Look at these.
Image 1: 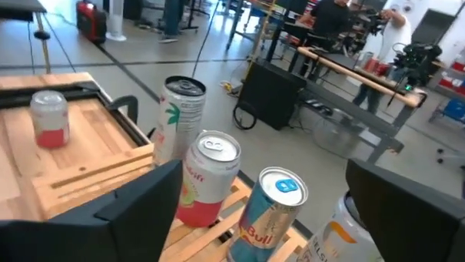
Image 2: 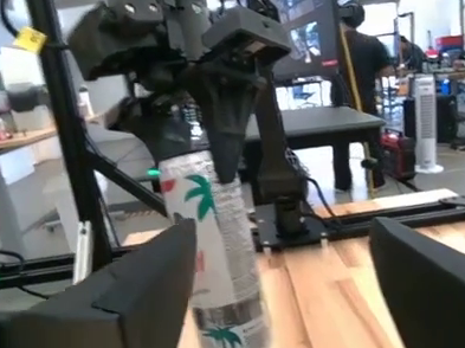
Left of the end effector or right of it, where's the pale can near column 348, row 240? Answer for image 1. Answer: right
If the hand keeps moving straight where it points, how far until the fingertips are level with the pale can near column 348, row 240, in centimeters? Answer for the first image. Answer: 6.8 centimetres
